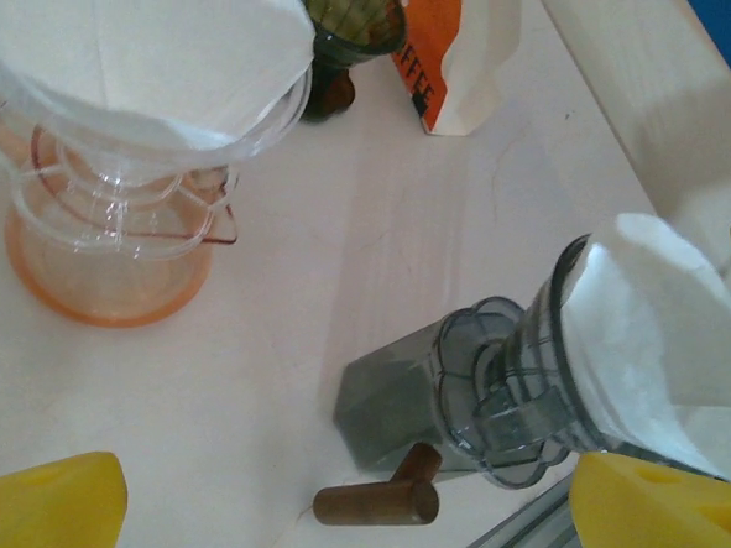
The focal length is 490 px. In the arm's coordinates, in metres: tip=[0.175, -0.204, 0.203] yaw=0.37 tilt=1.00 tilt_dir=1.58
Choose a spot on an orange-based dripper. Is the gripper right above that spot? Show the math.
Orange-based dripper: at (105, 248)
Spot straight below the gripper: (164, 513)
Offset right in the picture ≈ -0.053 m
Offset up in the picture ≈ 0.093 m
Picture right, in the arm's axes = (cos(yaw), sin(yaw)) = (cos(0.37), sin(0.37)) = (0.932, 0.362)
Picture up, in the arm's axes = (-sin(yaw), cos(yaw)) = (-0.362, 0.932)
Move = offset right * picture right + offset up * picture up = -0.053 * (0.932, 0.362) + 0.093 * (-0.362, 0.932) = (-0.083, 0.067) m
Target = tip + move = (0.175, -0.204) + (-0.083, 0.067) = (0.092, -0.137) m
Length of the move = sqrt((-0.083)^2 + 0.067^2) = 0.107 m
Lined up (within 0.02 m)? 0.107 >= 0.02, so no
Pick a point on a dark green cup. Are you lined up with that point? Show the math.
Dark green cup: at (353, 25)
Spot straight below the gripper: (164, 513)
Offset right in the picture ≈ 0.077 m
Offset up in the picture ≈ 0.345 m
Picture right, in the arm's axes = (cos(yaw), sin(yaw)) = (cos(0.37), sin(0.37)) = (0.932, 0.362)
Picture up, in the arm's axes = (-sin(yaw), cos(yaw)) = (-0.362, 0.932)
Move = offset right * picture right + offset up * picture up = 0.077 * (0.932, 0.362) + 0.345 * (-0.362, 0.932) = (-0.053, 0.349) m
Target = tip + move = (0.175, -0.204) + (-0.053, 0.349) = (0.122, 0.145) m
Length of the move = sqrt((-0.053)^2 + 0.349^2) = 0.353 m
Lined up (within 0.02 m)? 0.353 >= 0.02, so no
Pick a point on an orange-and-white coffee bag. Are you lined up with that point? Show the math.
Orange-and-white coffee bag: at (458, 62)
Spot straight below the gripper: (164, 513)
Offset right in the picture ≈ 0.171 m
Offset up in the picture ≈ 0.345 m
Picture right, in the arm's axes = (cos(yaw), sin(yaw)) = (cos(0.37), sin(0.37)) = (0.932, 0.362)
Picture up, in the arm's axes = (-sin(yaw), cos(yaw)) = (-0.362, 0.932)
Move = offset right * picture right + offset up * picture up = 0.171 * (0.932, 0.362) + 0.345 * (-0.362, 0.932) = (0.034, 0.383) m
Target = tip + move = (0.175, -0.204) + (0.034, 0.383) = (0.209, 0.179) m
Length of the move = sqrt(0.034^2 + 0.383^2) = 0.385 m
Lined up (within 0.02 m)? 0.385 >= 0.02, so no
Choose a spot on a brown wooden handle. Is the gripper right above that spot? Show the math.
Brown wooden handle: at (377, 501)
Spot straight below the gripper: (164, 513)
Offset right in the picture ≈ 0.081 m
Offset up in the picture ≈ 0.004 m
Picture right, in the arm's axes = (cos(yaw), sin(yaw)) = (cos(0.37), sin(0.37)) = (0.932, 0.362)
Picture up, in the arm's axes = (-sin(yaw), cos(yaw)) = (-0.362, 0.932)
Move = offset right * picture right + offset up * picture up = 0.081 * (0.932, 0.362) + 0.004 * (-0.362, 0.932) = (0.074, 0.033) m
Target = tip + move = (0.175, -0.204) + (0.074, 0.033) = (0.249, -0.171) m
Length of the move = sqrt(0.074^2 + 0.033^2) = 0.081 m
Lined up (within 0.02 m)? 0.081 >= 0.02, so no
